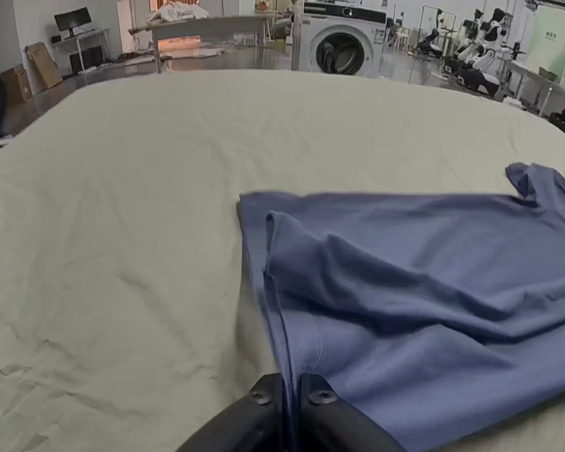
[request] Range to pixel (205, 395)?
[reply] about 18.1 cm
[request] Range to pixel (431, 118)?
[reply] about 62.9 cm
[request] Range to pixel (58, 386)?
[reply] about 16.7 cm
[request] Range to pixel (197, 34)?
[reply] about 167.2 cm
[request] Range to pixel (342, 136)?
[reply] about 49.9 cm
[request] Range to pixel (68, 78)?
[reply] about 407.7 cm
